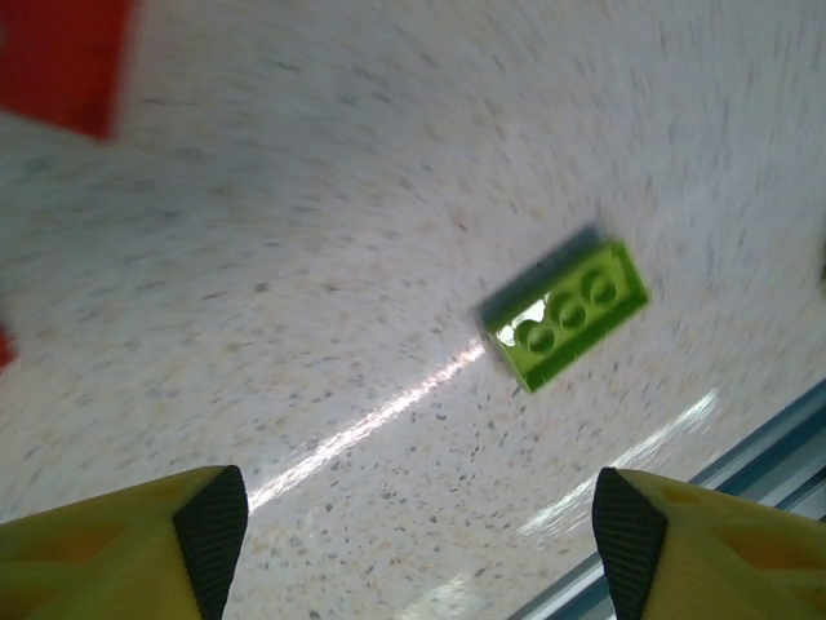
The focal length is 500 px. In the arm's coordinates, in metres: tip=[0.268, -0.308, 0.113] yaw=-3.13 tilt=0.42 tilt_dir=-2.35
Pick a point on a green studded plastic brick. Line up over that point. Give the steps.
Green studded plastic brick: at (558, 322)
Spot straight below the gripper: (340, 356)
Gap right in the image ~ 0.084 m
Gap up in the image ~ 0.011 m
Image right, in the arm's axes = (cos(yaw), sin(yaw)) = (cos(-3.13), sin(-3.13)) = (-1.000, -0.012)
Image up, in the arm's axes = (-sin(yaw), cos(yaw)) = (0.012, -1.000)
Move = gap right * image right + gap up * image up = 0.084 * (-1.000, -0.012) + 0.011 * (0.012, -1.000) = (-0.084, -0.012) m
Goal = tip + move = (0.268, -0.308) + (-0.084, -0.012) = (0.184, -0.320) m
Distance to move = sqrt((-0.084)**2 + (-0.012)**2) = 0.085 m
Lined up already (within 0.02 m)? 0.085 >= 0.02, so no
